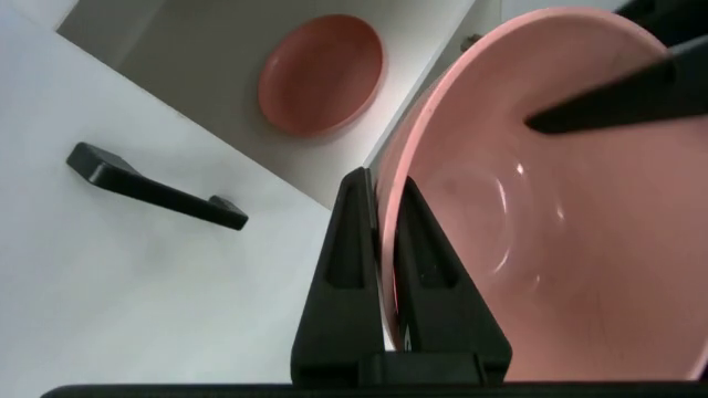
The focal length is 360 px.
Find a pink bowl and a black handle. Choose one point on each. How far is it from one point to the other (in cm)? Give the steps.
Pink bowl: pixel (553, 221), depth ≈ 18.5 cm
Black handle: pixel (155, 189), depth ≈ 18.2 cm
Gap in the image plane ≈ 20.2 cm
Depth gap = 18.5 - 18.2 = 0.3 cm
Distance = √(gap in the image plane² + depth gap²) = √(20.2² + 0.3²) = 20.2 cm
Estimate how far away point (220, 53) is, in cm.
54.8
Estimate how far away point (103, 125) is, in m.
0.17
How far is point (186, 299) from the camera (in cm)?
26.0
